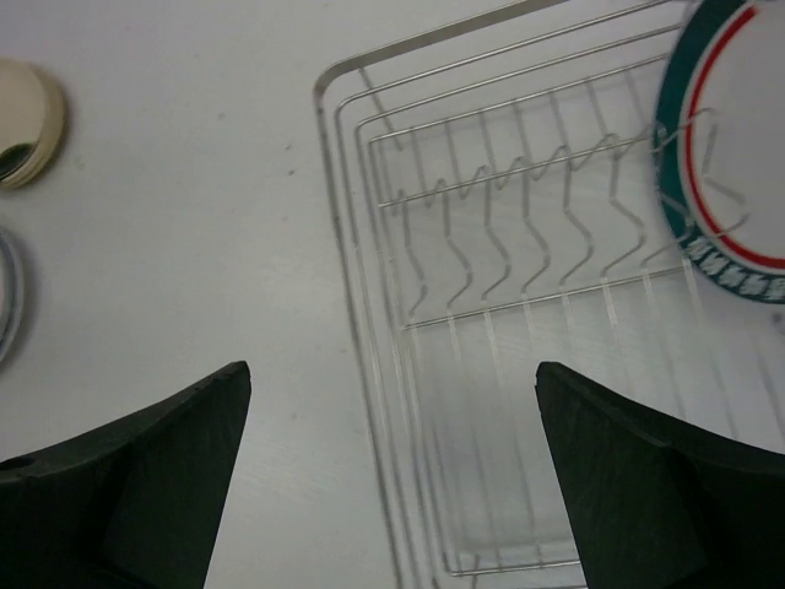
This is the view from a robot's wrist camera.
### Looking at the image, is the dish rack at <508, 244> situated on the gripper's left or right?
right

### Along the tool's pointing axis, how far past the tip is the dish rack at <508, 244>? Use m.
~0.221 meters

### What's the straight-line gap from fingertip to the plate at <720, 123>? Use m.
~0.318 meters

